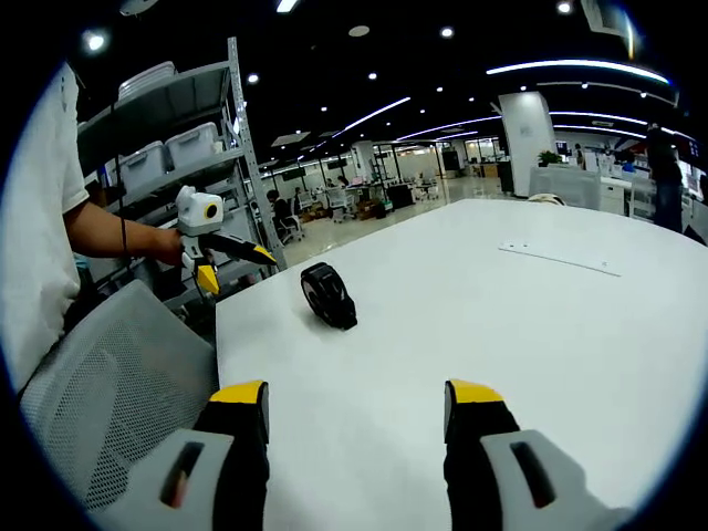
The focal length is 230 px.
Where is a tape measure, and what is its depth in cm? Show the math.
Position in the image: (328, 298)
Endpoints: (312, 266), (345, 328)
Size in pixels = sqrt((345 - 312)^2 + (328 - 266)^2) = 70 px
Physical size: about 10.3 cm
Depth = focal length * physical size / size in pixels = 230 * 10.3 / 70 = 33.8 cm
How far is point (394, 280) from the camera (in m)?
0.432
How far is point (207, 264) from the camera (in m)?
0.289
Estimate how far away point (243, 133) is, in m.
0.842
